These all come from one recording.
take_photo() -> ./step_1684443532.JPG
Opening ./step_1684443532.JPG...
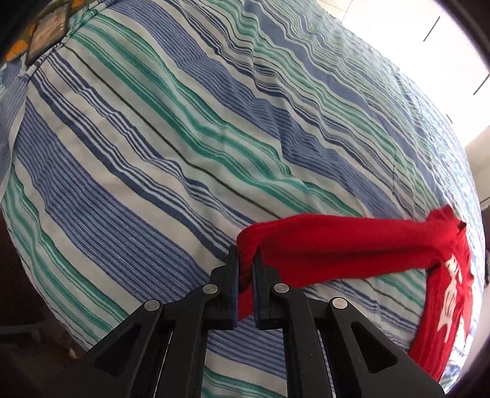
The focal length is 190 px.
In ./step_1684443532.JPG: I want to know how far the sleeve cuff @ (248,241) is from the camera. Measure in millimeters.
116
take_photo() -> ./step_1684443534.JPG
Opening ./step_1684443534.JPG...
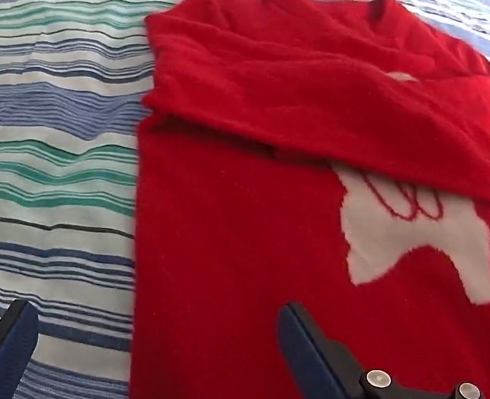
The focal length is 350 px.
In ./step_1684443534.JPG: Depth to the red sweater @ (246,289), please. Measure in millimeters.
162
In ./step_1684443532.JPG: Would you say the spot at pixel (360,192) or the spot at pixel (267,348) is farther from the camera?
spot at pixel (360,192)
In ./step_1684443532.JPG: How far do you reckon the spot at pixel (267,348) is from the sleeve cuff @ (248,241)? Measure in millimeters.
86
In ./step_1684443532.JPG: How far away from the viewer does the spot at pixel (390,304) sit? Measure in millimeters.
144
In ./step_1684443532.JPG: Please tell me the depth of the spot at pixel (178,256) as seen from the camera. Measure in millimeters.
126
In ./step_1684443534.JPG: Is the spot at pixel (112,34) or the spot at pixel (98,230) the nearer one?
spot at pixel (98,230)
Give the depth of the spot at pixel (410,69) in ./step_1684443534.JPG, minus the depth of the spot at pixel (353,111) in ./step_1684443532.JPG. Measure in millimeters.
42
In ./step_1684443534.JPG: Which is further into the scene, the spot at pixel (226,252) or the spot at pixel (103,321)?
spot at pixel (226,252)
